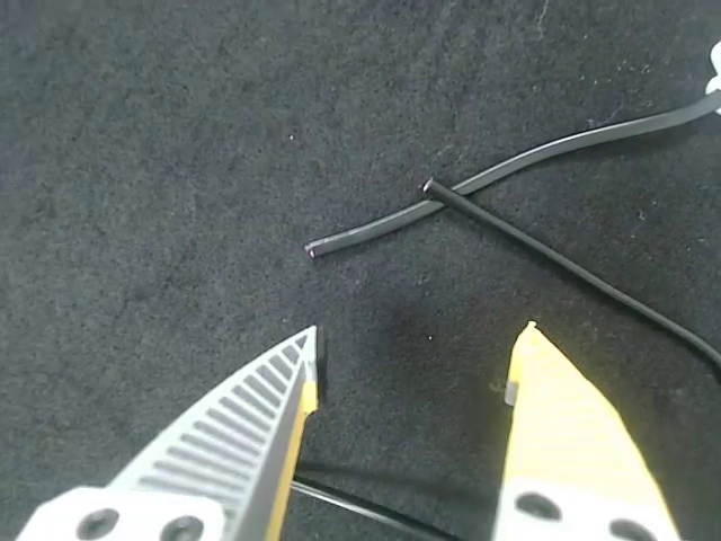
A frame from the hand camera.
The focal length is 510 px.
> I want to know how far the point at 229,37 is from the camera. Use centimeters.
14.6
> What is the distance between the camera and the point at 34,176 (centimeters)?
14.7
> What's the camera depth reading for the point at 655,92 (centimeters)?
15.4
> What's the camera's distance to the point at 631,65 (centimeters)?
15.3
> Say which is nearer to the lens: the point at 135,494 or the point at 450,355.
point at 135,494
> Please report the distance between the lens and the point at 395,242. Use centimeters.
15.4
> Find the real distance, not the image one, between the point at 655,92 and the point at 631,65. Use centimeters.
1.1
